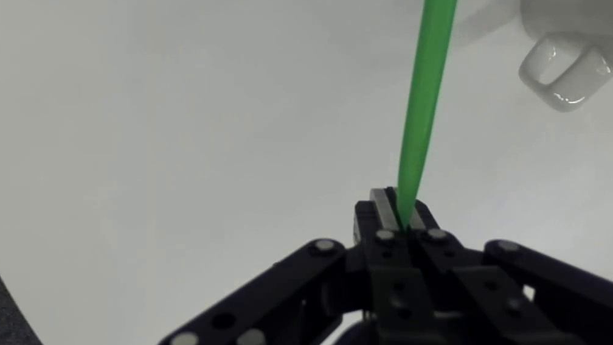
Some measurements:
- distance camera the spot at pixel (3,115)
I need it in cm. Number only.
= 29.4
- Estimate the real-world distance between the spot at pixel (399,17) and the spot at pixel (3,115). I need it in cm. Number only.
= 28.2
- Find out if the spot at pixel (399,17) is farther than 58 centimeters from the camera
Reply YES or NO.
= NO
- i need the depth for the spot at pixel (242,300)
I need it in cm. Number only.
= 9.8
